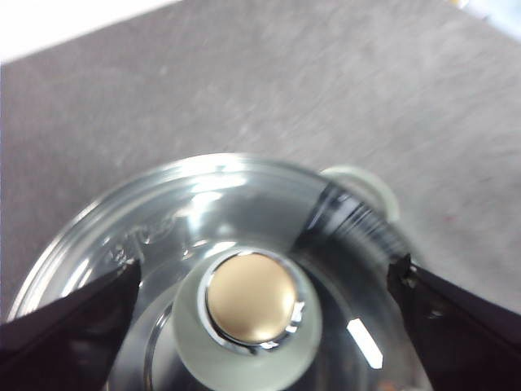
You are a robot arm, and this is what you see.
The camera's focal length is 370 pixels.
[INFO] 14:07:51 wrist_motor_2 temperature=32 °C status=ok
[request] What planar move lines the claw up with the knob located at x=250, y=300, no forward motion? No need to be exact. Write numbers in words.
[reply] One centimetre to the left, then three centimetres down
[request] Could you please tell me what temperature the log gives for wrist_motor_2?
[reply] 32 °C
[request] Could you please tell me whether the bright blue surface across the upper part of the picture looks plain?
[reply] The surface there is actually grey, not bright blue.
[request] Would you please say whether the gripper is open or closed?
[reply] It is open.
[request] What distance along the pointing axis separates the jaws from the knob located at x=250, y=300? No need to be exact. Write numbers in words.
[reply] Two centimetres
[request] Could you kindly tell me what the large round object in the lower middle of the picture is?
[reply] It is a shiny lid with a round knob in its centre.
